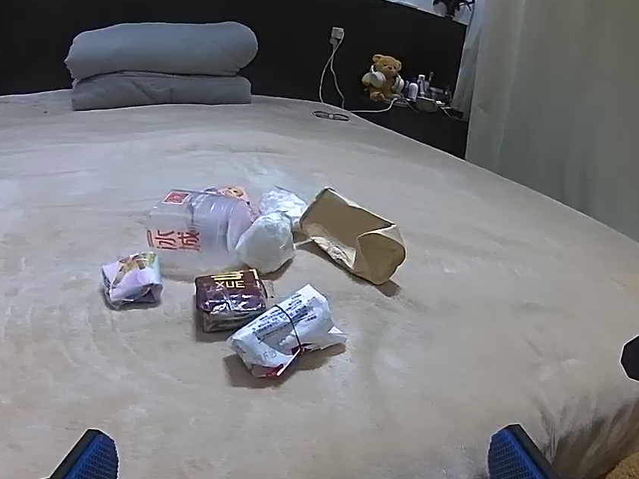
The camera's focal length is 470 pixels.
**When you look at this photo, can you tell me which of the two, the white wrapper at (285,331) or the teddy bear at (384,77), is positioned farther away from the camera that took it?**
Farther: the teddy bear

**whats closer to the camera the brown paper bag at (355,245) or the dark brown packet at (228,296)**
The dark brown packet.

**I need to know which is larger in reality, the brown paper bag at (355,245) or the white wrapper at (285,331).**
It's the brown paper bag.

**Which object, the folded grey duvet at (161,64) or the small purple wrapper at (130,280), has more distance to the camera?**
The folded grey duvet.

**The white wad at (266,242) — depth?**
About 38.0 centimetres.

